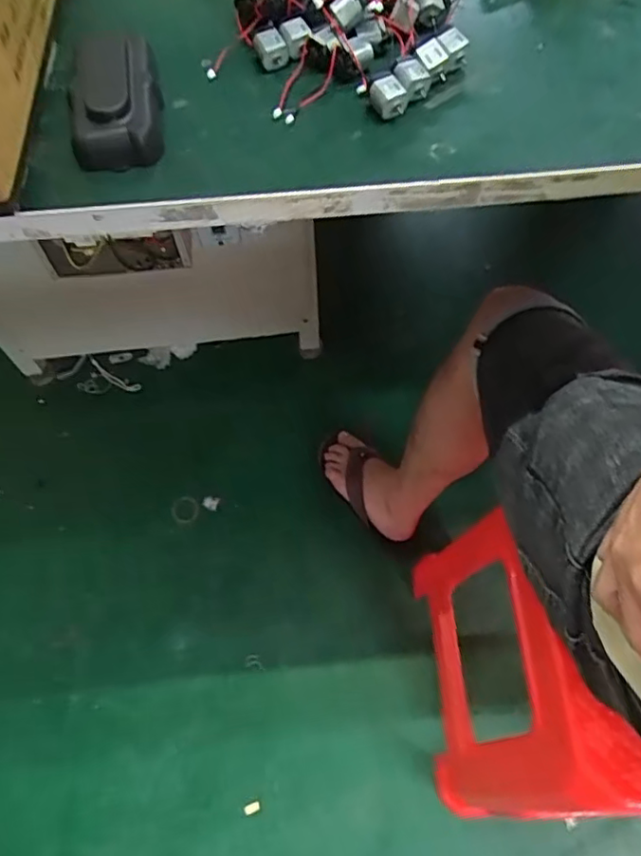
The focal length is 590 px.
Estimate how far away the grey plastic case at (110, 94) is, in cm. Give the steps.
Endpoints: (115, 32), (115, 171)
Real span ≈ 8.2 cm
Span in the image = 171 − 32 = 139 px
Depth = focal length × real span ÷ span in the image = 590 × 8.2 ÷ 139 = 34.8 cm
